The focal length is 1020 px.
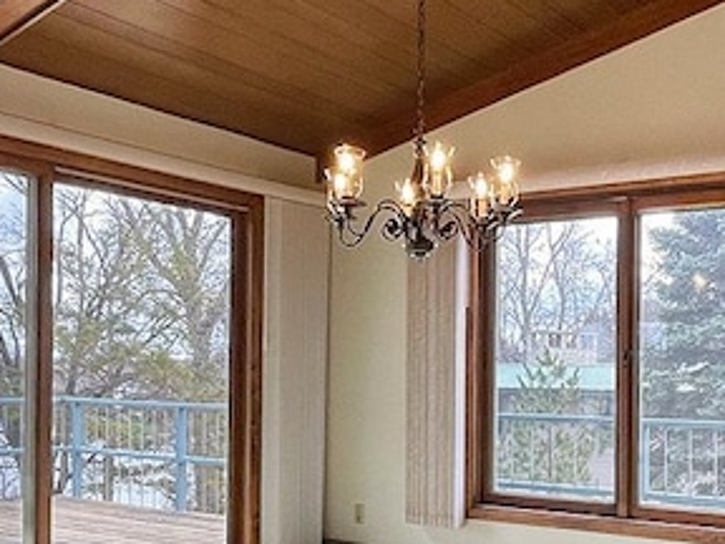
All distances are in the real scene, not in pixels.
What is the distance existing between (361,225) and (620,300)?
157 centimetres

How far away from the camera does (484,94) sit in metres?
5.43

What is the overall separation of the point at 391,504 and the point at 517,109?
2240mm

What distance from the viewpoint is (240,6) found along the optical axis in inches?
171

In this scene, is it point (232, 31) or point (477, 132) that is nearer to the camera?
point (232, 31)

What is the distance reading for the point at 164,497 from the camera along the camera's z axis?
5475mm

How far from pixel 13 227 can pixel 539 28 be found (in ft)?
8.56

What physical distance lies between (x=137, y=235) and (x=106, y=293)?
355 millimetres

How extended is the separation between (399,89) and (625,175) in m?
1.31

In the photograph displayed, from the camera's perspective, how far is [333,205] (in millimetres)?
3308

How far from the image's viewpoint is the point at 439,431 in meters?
5.37

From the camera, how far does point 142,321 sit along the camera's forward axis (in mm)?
5181

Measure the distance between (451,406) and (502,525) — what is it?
66cm

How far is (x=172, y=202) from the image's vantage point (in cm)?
528

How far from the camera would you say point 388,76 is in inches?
207

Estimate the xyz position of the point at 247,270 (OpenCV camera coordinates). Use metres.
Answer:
(-0.62, 0.00, 5.60)

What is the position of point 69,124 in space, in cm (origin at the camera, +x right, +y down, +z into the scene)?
(-131, -66, 464)

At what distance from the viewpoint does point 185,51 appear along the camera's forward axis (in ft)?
15.2

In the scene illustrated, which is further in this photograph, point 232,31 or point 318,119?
point 318,119

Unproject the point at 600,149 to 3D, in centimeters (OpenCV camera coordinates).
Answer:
(117, -60, 504)
